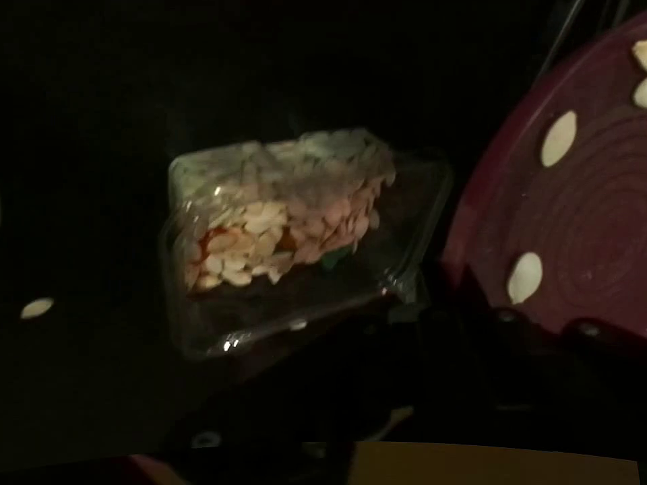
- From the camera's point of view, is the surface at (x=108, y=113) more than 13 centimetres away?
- Yes.
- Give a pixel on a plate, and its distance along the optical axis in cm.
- (x=624, y=215), 17.5 centimetres
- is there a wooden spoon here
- No.
